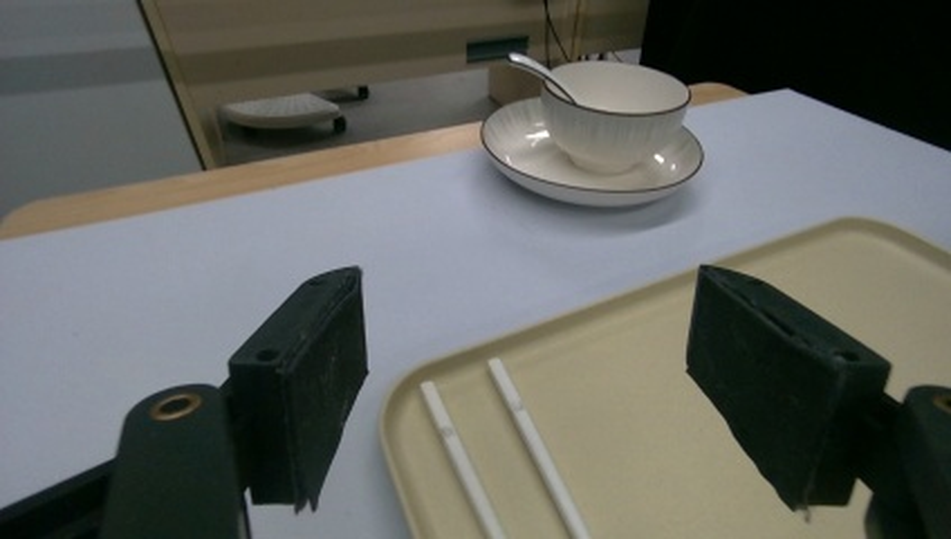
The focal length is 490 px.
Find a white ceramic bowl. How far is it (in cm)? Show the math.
Position in the image: (613, 129)
Edge pixels: (544, 108), (681, 127)
Size in pixels = sqrt((681 - 544)^2 + (127 - 108)^2) = 138 px
Real size: about 10.2 cm
Distance = focal length * real size / size in pixels = 490 * 10.2 / 138 = 36.2 cm
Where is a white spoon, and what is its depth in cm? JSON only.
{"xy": [519, 61], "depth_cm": 36.9}
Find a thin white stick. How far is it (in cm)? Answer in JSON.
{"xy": [559, 492], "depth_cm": 20.0}
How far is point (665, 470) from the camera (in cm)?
21.0
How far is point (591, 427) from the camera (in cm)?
22.5
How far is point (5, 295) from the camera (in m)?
0.291
